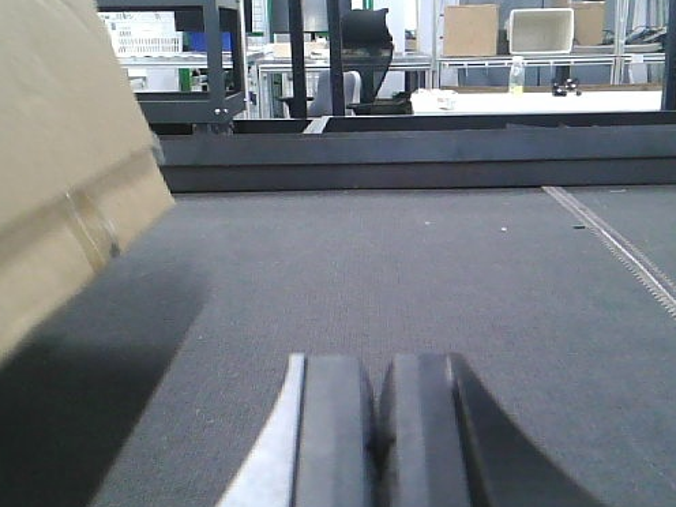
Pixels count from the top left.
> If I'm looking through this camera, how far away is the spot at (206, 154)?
approximately 936 millimeters
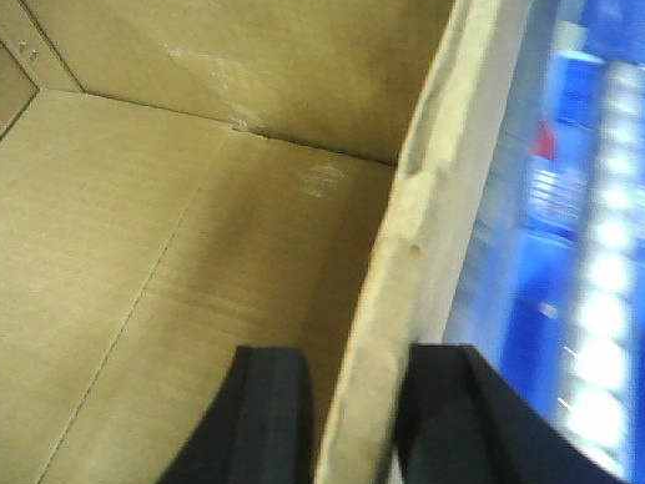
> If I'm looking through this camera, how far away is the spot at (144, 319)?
approximately 322 millimeters
